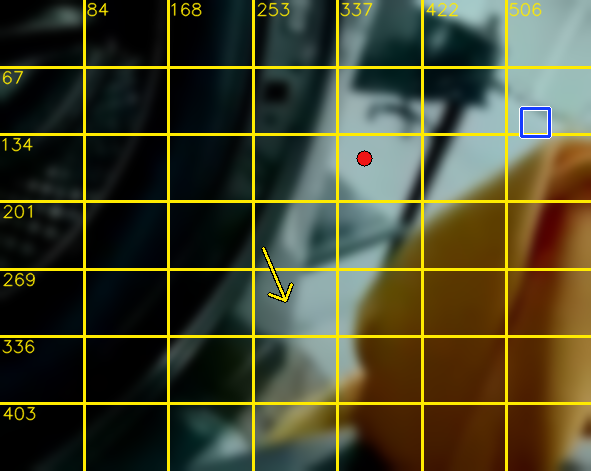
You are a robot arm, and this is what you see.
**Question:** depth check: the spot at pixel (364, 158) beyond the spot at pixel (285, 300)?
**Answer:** Yes.

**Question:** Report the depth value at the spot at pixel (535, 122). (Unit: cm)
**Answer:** 223.7

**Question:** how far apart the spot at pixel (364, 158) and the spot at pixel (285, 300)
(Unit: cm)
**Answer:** 194.3

